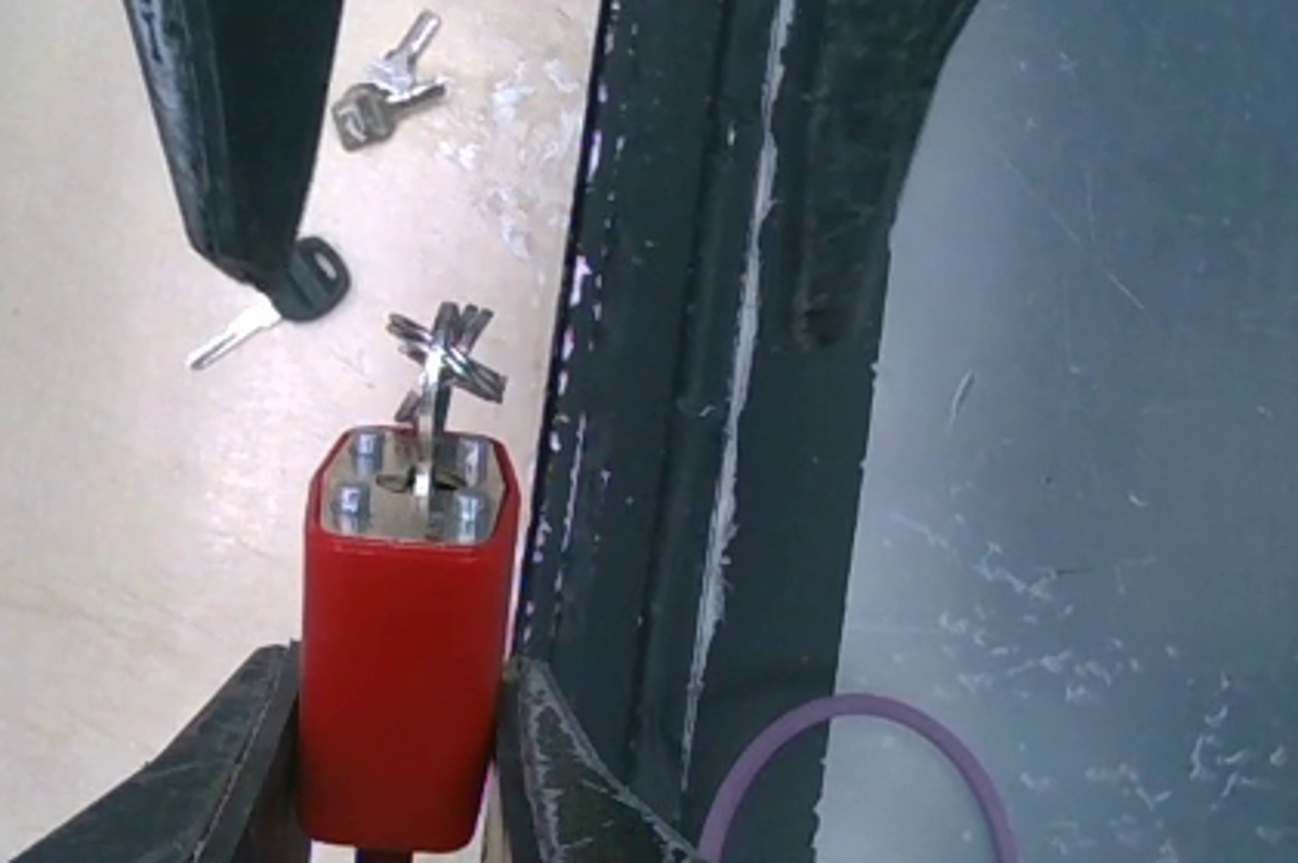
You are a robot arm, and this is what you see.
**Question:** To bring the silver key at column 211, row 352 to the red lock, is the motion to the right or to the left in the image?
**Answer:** right

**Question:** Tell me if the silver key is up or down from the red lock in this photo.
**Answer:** up

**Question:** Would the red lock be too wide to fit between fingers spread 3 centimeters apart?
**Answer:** no

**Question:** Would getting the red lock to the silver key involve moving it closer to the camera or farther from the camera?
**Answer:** farther

